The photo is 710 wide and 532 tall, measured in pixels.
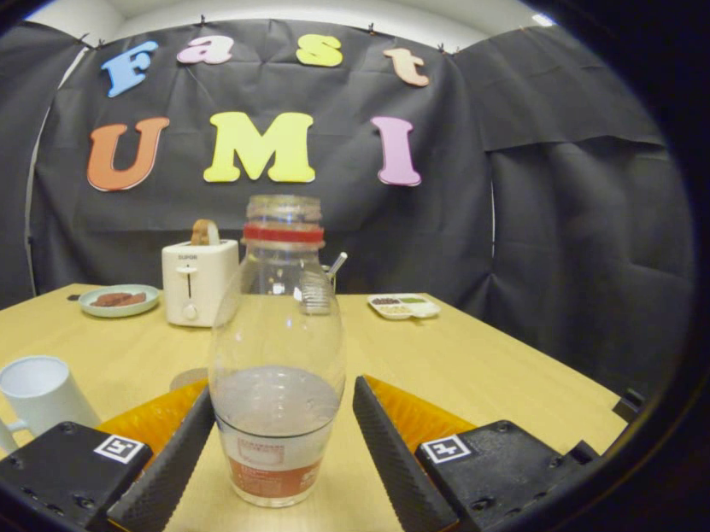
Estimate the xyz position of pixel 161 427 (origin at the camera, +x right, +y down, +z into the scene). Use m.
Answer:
(-0.071, 0.075, 0.073)

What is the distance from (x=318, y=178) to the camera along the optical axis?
0.812 meters

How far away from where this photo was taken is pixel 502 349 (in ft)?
1.427

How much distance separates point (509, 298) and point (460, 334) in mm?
621

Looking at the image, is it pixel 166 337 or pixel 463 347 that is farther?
pixel 463 347

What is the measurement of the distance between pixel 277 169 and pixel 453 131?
73.3cm

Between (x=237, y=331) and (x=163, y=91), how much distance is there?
1104 millimetres

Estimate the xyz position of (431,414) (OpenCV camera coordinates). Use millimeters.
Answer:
(39, 74, 107)

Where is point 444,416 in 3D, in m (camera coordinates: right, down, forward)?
(0.045, 0.074, 0.104)

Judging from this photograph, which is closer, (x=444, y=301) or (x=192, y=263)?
(x=192, y=263)

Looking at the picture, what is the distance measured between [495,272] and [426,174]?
508 millimetres

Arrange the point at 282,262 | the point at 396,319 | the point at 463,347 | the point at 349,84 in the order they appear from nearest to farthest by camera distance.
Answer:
the point at 282,262 < the point at 463,347 < the point at 396,319 < the point at 349,84

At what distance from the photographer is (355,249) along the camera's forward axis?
2.823 feet

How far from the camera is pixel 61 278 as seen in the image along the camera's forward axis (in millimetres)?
571

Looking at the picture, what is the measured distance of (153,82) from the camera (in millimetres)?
613

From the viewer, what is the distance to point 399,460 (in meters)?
0.075

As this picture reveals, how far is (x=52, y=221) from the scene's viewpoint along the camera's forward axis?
21.08 inches

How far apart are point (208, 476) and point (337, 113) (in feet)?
3.457

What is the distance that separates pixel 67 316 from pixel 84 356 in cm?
21.9

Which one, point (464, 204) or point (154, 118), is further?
point (464, 204)

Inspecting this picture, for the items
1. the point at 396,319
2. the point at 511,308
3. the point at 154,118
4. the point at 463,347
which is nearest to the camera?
the point at 463,347

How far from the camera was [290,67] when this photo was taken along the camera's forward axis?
76.9 cm

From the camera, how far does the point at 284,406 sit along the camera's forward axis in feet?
0.316
